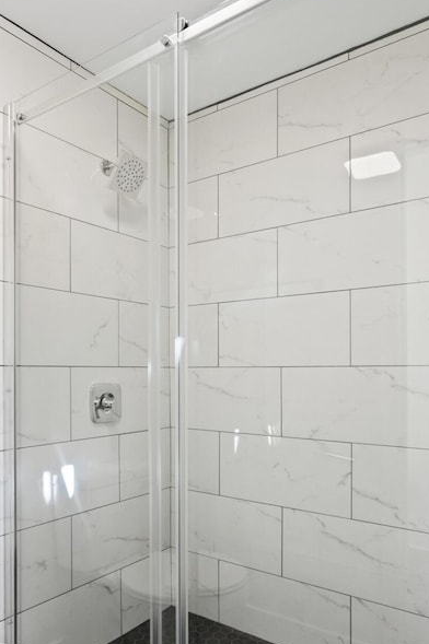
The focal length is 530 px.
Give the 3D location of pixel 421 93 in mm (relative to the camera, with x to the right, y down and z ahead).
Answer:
(561, -615, 1524)

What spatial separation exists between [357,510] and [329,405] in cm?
31

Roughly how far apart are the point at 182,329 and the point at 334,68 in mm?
921

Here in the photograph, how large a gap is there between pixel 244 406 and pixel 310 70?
1.05 meters

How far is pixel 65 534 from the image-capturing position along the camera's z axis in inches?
68.4

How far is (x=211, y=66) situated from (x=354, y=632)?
167 centimetres

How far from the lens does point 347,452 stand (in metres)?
1.53

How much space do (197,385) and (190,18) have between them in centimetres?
132

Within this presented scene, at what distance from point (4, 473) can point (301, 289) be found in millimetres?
1187

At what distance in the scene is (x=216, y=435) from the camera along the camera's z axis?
5.00 feet

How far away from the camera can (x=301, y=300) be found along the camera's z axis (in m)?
1.61

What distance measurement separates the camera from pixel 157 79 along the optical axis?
62.3 inches

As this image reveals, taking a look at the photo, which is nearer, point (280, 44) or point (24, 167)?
point (280, 44)

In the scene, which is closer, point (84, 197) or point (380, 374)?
point (380, 374)

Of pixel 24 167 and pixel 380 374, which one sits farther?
pixel 24 167

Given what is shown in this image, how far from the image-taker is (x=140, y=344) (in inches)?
62.1

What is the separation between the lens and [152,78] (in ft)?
5.23

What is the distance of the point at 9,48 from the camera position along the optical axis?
1905 mm

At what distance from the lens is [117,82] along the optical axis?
1.73 m

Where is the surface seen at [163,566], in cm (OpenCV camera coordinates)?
(-15, 71, 145)

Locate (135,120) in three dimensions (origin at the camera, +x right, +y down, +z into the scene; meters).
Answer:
(-0.24, -0.60, 1.64)
